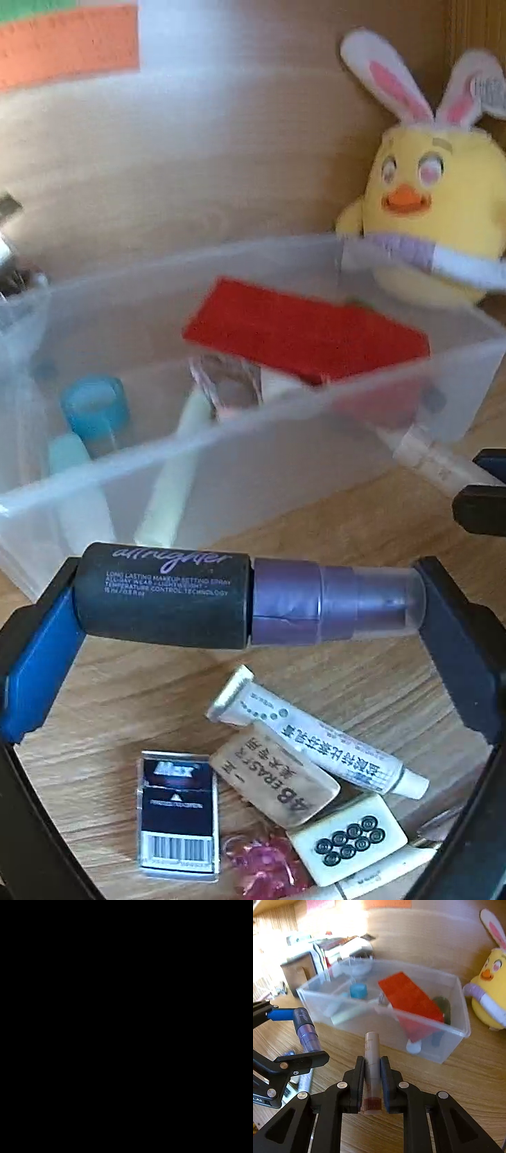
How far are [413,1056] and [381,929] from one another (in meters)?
0.34

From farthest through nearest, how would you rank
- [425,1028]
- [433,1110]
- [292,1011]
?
[292,1011]
[425,1028]
[433,1110]

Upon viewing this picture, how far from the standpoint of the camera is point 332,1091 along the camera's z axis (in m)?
0.07

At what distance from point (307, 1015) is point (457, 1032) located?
0.589ft

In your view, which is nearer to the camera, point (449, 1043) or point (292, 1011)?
point (449, 1043)

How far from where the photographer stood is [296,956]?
0.25 meters

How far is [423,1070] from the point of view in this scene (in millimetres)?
164

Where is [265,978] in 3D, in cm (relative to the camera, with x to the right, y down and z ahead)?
(-42.8, -18.8, 31.7)

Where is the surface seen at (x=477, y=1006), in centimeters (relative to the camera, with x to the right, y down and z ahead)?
(19.9, -4.1, 20.2)

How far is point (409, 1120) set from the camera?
0.159 feet

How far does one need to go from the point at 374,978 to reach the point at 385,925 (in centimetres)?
17.0

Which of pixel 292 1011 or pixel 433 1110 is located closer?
pixel 433 1110

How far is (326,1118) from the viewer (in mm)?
46

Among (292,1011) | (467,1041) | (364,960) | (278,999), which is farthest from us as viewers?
(278,999)

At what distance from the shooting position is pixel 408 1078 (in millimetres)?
158

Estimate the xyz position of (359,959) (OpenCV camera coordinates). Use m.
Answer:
(-0.044, -0.156, 0.269)

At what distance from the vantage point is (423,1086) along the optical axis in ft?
0.49

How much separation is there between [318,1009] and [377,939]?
27.6cm

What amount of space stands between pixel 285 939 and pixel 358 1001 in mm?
408

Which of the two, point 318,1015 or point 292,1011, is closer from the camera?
point 292,1011

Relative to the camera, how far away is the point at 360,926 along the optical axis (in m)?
0.30

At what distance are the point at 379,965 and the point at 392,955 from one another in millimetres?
112

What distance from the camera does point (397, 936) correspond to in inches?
11.42
